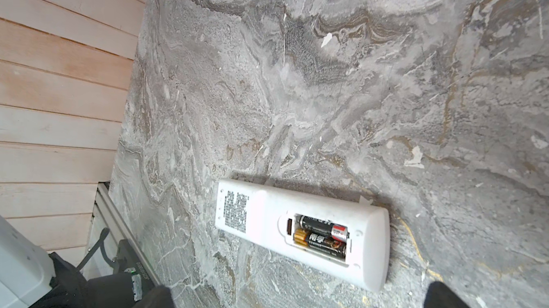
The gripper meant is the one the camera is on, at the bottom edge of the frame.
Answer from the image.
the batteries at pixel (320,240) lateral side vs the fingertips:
right
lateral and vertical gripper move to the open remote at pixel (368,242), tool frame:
right: 46 mm, then down: 39 mm
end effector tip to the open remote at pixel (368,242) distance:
87 mm
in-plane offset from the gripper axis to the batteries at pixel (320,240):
right: 19 mm, then down: 58 mm
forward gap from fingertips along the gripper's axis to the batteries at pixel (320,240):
84 mm
